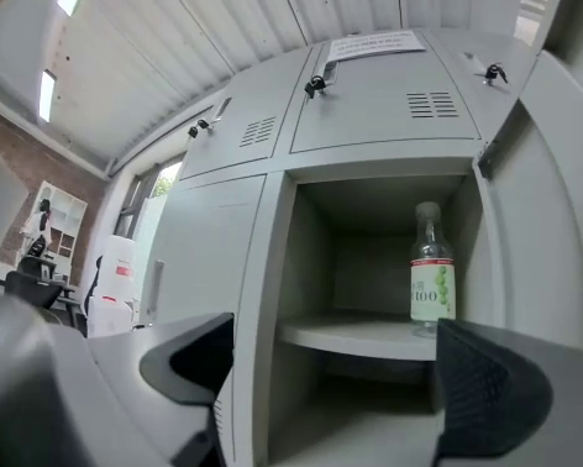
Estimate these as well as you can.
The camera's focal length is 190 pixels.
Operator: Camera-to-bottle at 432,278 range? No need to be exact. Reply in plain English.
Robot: The range from the camera to the bottle at 432,278 is 192 millimeters.
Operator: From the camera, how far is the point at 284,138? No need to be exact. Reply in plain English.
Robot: The depth of the point at 284,138 is 276 millimeters.
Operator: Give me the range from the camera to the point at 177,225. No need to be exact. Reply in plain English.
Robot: The depth at the point at 177,225 is 339 millimeters.
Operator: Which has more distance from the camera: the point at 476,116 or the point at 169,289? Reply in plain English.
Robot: For the point at 169,289 versus the point at 476,116, the deeper object is the point at 169,289.
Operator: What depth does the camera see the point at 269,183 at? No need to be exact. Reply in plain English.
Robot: From where the picture was taken, the point at 269,183 is about 257 millimeters away.
